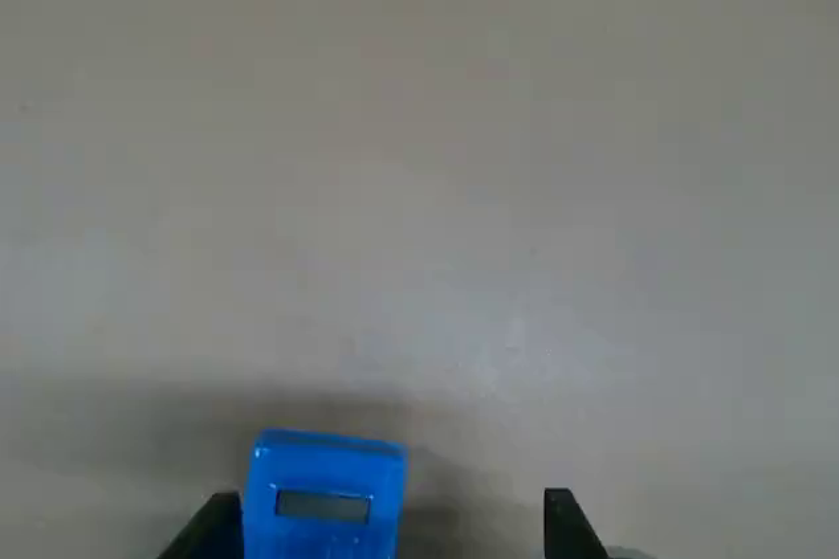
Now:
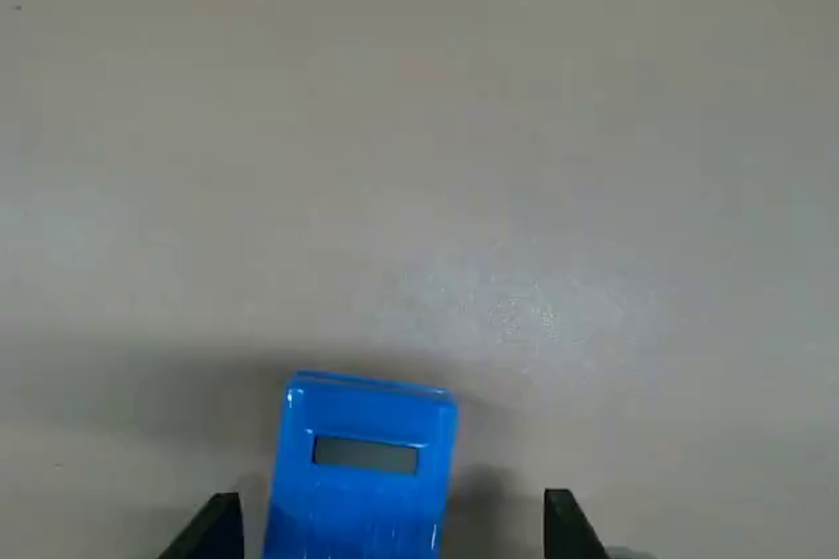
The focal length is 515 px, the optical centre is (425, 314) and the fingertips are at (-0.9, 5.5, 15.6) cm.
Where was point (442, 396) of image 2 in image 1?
[390, 451]
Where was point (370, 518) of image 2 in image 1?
[327, 555]
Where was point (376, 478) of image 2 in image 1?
[331, 525]
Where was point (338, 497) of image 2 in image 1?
[299, 541]
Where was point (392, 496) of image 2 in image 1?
[347, 536]
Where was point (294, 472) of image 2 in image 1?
[260, 517]
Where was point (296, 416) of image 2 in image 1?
[261, 471]
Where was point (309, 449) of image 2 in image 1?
[273, 501]
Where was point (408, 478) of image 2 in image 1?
[361, 524]
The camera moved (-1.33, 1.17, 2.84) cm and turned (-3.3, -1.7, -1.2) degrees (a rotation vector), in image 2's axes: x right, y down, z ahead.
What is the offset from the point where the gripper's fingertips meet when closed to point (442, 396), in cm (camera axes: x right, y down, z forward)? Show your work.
In image 1: (390, 451)
Lens distortion: small
Corrected for the turn = (390, 451) rotated by (3.3, 1.7, 1.2) degrees = (403, 419)
Disparity in x = 403 - 442 = -39 px
Pixels from centre = 403 - 425 = -22 px
Depth = (focal length * move right - pixels from centre * move ahead) / disparity = (515 * (-1.33) - (-22) * 2.84) / (-39) = (-684.95 - (-62.48)) / (-39) = -622.47 / (-39) = 16.0 cm
Right of the camera = (x - centre x) * depth / focal length = (442 - 425) * 16.0 / 515 = 0.5 cm
Down from the camera = (y - centre y) * depth / focal length = (396 - 314) * 16.0 / 515 = 2.5 cm
From the fingertips = (right, down, depth) - fingertips = (0.5, 2.5, 16.0) - (-0.9, 5.5, 15.6) = (1.4, -3.0, 0.4) cm
Between the fingers? no
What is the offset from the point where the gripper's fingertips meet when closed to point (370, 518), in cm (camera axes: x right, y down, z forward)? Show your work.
In image 1: (327, 555)
Lens distortion: small
Corrected for the turn = (327, 555) rotated by (3.3, 1.7, 1.2) degrees = (340, 517)
Disparity in x = 340 - 370 = -30 px
Pixels from centre = 340 - 425 = -85 px
Depth = (focal length * move right - pixels from centre * move ahead) / disparity = (515 * (-1.33) - (-85) * 2.84) / (-30) = (-684.95 - (-241.4)) / (-30) = -443.55 / (-30) = 14.8 cm
Right of the camera = (x - centre x) * depth / focal length = (370 - 425) * 14.8 / 515 = -1.6 cm
Down from the camera = (y - centre y) * depth / focal length = (518 - 314) * 14.8 / 515 = 5.9 cm
From the fingertips = (right, down, depth) - fingertips = (-1.6, 5.9, 14.8) - (-0.9, 5.5, 15.6) = (-0.7, 0.4, -0.8) cm
Between the fingers? yes
